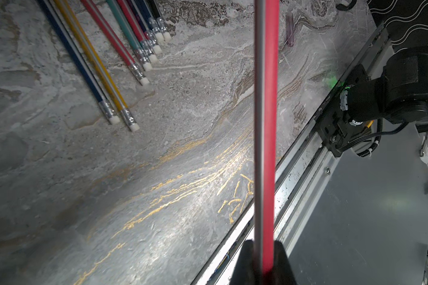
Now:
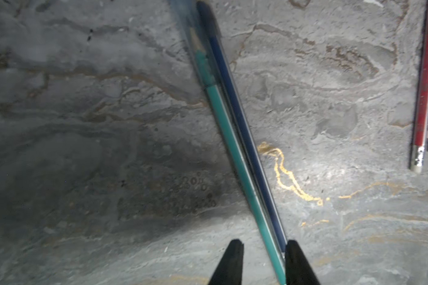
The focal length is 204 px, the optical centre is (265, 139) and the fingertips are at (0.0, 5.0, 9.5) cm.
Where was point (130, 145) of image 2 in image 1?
out of view
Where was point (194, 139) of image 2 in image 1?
out of view
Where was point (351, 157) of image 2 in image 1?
[45, 177]
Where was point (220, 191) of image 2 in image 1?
out of view
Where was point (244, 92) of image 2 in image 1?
out of view
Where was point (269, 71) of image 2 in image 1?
out of view
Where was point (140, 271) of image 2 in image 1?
out of view
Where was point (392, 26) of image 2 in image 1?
[9, 49]
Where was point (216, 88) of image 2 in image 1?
out of view
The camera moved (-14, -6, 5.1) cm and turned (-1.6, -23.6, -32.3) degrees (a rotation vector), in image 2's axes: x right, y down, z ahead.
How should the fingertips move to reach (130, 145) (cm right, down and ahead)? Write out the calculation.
In image 1: out of view, so can't triangulate
Depth ~ 11.7 cm
Right of the camera = (x - centre x) * depth / focal length = (130 - 265) * 11.7 / 204 = -7.7 cm
Down from the camera = (y - centre y) * depth / focal length = (145 - 139) * 11.7 / 204 = 0.3 cm
From the fingertips = (right, down, depth) - fingertips = (-7.7, 0.3, 11.7) - (0.0, 5.0, 9.5) = (-7.7, -4.7, 2.2) cm
If I closed now, would that point be between the fingertips? no
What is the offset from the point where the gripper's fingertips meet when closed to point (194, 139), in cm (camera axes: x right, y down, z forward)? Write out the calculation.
In image 1: out of view, so can't triangulate
Depth ~ 12.3 cm
Right of the camera = (x - centre x) * depth / focal length = (194 - 265) * 12.3 / 204 = -4.3 cm
Down from the camera = (y - centre y) * depth / focal length = (139 - 139) * 12.3 / 204 = 0.0 cm
From the fingertips = (right, down, depth) - fingertips = (-4.3, 0.0, 12.3) - (0.0, 5.0, 9.5) = (-4.3, -5.0, 2.8) cm
If I closed now, would that point be between the fingertips? no
